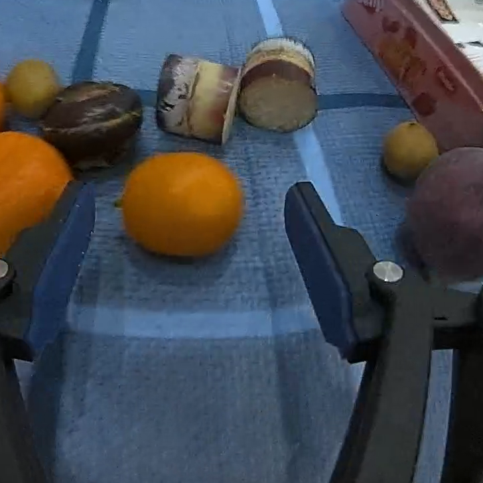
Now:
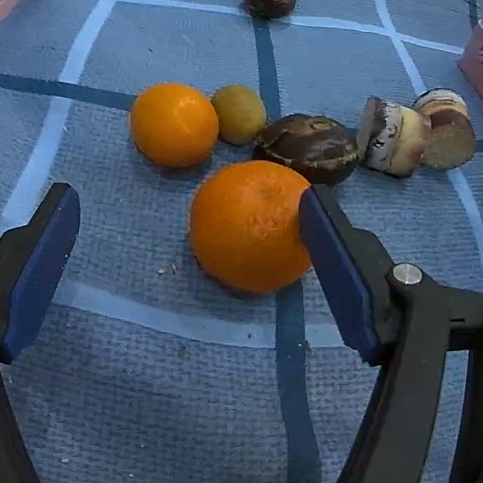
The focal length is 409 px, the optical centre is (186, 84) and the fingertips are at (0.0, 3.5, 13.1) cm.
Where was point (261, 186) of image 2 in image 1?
out of view
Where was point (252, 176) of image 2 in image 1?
out of view
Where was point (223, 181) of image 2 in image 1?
out of view
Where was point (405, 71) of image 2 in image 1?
[263, 23]
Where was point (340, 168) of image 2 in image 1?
[109, 134]
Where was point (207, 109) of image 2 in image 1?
out of view
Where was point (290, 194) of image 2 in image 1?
[24, 163]
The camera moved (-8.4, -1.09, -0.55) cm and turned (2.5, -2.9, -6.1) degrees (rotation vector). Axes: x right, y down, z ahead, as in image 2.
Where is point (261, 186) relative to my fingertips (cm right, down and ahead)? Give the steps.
Same point in image 1: out of view, so can't triangulate
Depth by eye ≈ 12.9 cm
Right of the camera ≈ 2.5 cm
Down from the camera ≈ 3.3 cm
From the fingertips = (right, down, depth) - fingertips = (2.5, 3.3, 12.9) - (0.0, 3.5, 13.1) = (2.5, -0.2, -0.2) cm
Between the fingers? maybe
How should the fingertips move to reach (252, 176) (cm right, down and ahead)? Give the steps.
Same point in image 1: out of view, so can't triangulate
Depth by eye ≈ 13.3 cm
Right of the camera = (x - centre x) × depth / focal length = (252 - 186) × 13.3 / 409 = 2.1 cm
Down from the camera = (y - centre y) × depth / focal length = (176 - 84) × 13.3 / 409 = 3.0 cm
From the fingertips = (right, down, depth) - fingertips = (2.1, 3.0, 13.3) - (0.0, 3.5, 13.1) = (2.1, -0.5, 0.2) cm
Between the fingers? maybe
